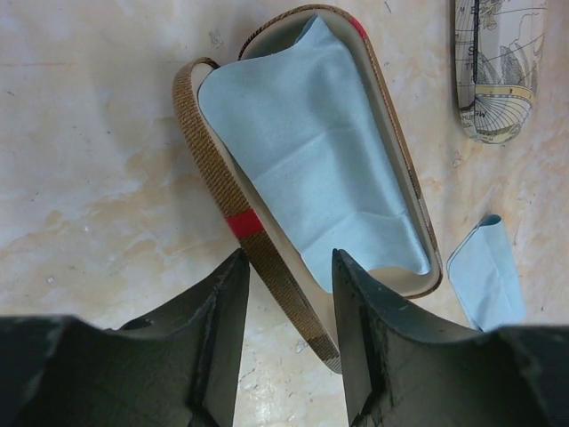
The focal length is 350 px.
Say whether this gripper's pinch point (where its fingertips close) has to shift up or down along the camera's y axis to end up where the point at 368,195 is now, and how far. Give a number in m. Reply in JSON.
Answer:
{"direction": "up", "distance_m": 0.028}

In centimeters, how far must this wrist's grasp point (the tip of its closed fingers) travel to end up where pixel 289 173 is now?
4.2

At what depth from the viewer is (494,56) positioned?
20.0cm

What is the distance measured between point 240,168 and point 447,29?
170mm

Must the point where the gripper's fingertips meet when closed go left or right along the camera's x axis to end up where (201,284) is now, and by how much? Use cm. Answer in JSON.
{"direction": "left", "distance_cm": 2.7}

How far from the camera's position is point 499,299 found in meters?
0.316

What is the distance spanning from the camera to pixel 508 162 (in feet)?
0.942

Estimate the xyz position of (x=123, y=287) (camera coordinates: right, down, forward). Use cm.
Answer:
(-7.5, 3.3, 15.7)

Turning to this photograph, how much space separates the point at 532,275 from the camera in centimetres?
35.1

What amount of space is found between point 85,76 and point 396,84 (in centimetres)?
16.5

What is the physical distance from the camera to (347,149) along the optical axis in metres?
0.161

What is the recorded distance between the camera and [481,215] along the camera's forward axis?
0.283 metres

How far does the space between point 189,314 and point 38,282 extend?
9.8 centimetres

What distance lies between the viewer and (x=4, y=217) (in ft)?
0.426

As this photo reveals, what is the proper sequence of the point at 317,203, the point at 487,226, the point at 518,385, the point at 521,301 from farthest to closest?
the point at 521,301 > the point at 487,226 > the point at 317,203 > the point at 518,385

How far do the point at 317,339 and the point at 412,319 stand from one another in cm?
8.0

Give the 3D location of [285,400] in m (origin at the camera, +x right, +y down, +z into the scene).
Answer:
(-0.002, 0.119, 0.220)

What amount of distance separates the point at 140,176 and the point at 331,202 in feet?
0.300

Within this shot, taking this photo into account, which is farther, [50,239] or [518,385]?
[50,239]

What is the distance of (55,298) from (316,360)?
154 millimetres

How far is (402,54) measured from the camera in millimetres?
208

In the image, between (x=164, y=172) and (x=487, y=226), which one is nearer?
(x=164, y=172)

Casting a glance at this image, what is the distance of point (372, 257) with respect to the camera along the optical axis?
19.3cm

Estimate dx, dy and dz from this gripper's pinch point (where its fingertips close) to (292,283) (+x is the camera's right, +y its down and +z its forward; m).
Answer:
(0.000, 0.008, -0.013)

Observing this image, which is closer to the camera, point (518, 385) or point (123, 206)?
point (518, 385)

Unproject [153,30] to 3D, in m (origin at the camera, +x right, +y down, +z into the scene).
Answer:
(-0.056, -0.075, 0.141)

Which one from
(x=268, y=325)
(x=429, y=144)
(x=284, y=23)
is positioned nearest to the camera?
(x=284, y=23)
